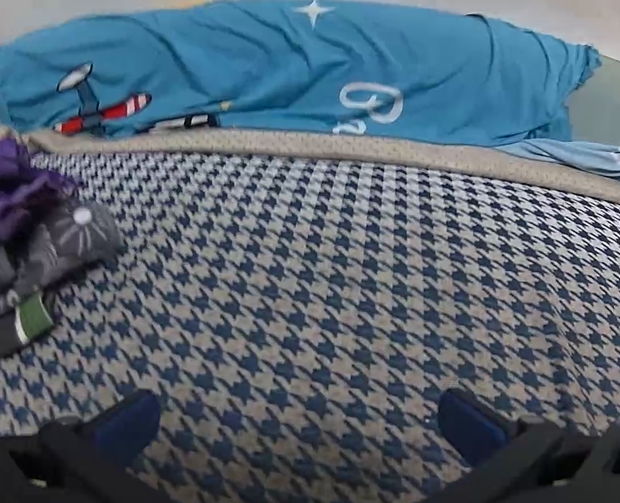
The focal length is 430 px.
### Farther one, the spot at pixel (83, 384) or the spot at pixel (268, 252)?
The spot at pixel (268, 252) is further.

### Out of the spot at pixel (128, 367) and the spot at pixel (239, 269), which is closer in?
The spot at pixel (128, 367) is nearer.

### dist the spot at pixel (83, 384) to the spot at pixel (57, 128), in meters?
0.435 metres or so.

### Quick one: depth of the spot at pixel (148, 16), in meters?
I'd estimate 0.473 metres.

### Compare the spot at pixel (204, 392) with the spot at pixel (57, 128): which one is closer to the camera?
It's the spot at pixel (204, 392).

### What is the direct line distance between the spot at pixel (148, 16) and the spot at pixel (204, 392), in meters?
Around 0.478 metres, point to point.

